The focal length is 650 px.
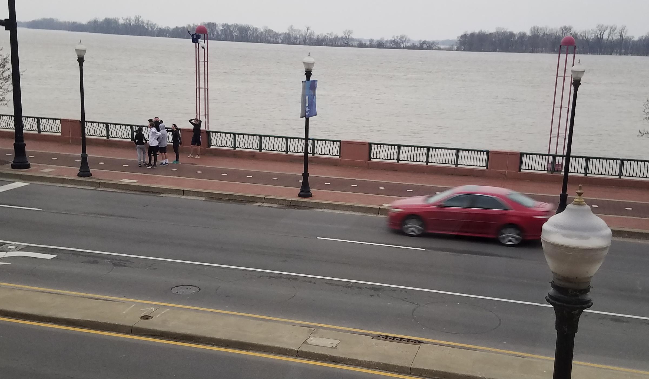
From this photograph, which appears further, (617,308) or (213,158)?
(213,158)

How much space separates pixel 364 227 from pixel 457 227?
8.66ft

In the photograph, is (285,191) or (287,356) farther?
(285,191)

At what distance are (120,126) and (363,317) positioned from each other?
162ft

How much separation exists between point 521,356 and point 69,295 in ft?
25.7

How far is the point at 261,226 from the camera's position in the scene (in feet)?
57.6

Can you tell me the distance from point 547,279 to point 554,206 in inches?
262

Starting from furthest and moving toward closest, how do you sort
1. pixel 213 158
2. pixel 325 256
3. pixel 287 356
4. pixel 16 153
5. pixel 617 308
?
pixel 213 158
pixel 16 153
pixel 325 256
pixel 617 308
pixel 287 356

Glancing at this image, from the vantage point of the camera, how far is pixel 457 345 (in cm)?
1025

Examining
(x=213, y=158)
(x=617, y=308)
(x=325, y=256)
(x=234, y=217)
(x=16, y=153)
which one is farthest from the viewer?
(x=213, y=158)

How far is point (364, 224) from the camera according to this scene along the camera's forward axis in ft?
59.9

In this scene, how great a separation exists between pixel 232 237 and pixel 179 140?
10.4m

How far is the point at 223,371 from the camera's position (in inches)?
355

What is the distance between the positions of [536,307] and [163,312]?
265 inches

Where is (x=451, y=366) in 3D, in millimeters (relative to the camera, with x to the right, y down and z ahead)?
(1807, 2515, 9266)

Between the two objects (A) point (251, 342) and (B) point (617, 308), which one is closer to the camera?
(A) point (251, 342)

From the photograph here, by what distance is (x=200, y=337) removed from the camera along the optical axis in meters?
10.0

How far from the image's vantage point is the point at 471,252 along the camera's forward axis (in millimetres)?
15766

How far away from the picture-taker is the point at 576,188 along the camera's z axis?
2312cm

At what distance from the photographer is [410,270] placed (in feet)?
46.0

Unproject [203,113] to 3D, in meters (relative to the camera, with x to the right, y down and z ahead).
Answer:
(-12.82, -8.01, 68.69)

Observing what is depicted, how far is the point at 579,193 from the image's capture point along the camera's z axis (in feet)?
17.5

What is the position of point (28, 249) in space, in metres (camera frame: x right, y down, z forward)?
(-6.65, 1.35, 14.59)
